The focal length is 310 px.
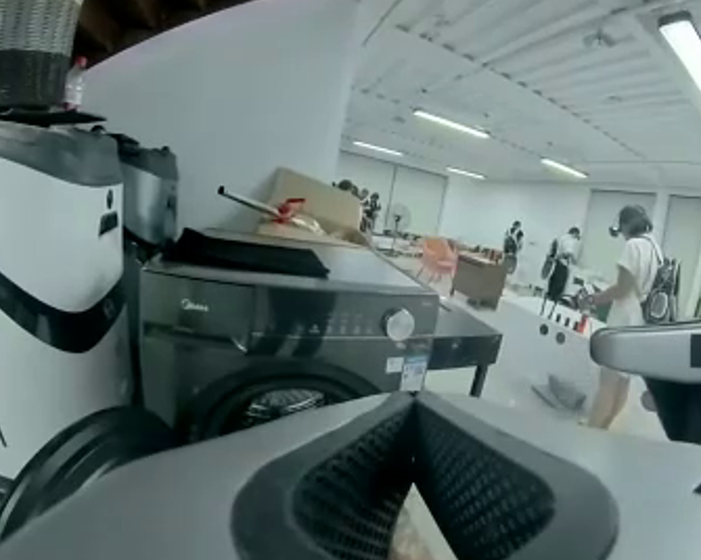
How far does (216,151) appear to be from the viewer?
67.71 inches

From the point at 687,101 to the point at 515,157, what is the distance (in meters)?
3.177

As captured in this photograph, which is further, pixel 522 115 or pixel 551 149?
pixel 551 149

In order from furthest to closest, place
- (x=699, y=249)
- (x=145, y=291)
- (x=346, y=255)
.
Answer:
(x=699, y=249) > (x=346, y=255) > (x=145, y=291)

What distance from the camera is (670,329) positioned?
0.394 feet

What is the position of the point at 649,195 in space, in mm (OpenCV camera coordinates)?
(4944, -1290, 3716)

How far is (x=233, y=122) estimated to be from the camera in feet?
5.560

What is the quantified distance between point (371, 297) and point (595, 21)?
2.440 metres

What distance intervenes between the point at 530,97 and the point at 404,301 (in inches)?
137.15

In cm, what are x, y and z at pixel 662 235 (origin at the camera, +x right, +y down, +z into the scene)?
(504.4, -58.2, 363.2)

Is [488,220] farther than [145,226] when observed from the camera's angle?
Yes

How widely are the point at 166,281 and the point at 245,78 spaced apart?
1.629 meters

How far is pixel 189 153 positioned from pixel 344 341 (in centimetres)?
161.2

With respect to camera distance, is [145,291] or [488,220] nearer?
[145,291]

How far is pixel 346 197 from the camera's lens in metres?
2.013

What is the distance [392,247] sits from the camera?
20.537ft

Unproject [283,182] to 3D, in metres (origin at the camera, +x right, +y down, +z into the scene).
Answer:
(-0.410, -0.570, 1.838)

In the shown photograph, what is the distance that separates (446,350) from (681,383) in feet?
3.762

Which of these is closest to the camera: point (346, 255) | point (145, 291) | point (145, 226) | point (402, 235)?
point (145, 291)

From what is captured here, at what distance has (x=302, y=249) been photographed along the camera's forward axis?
0.871 meters

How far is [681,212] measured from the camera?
3327 mm

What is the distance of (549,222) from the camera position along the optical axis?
186.78 inches

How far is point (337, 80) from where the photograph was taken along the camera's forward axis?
1833 mm
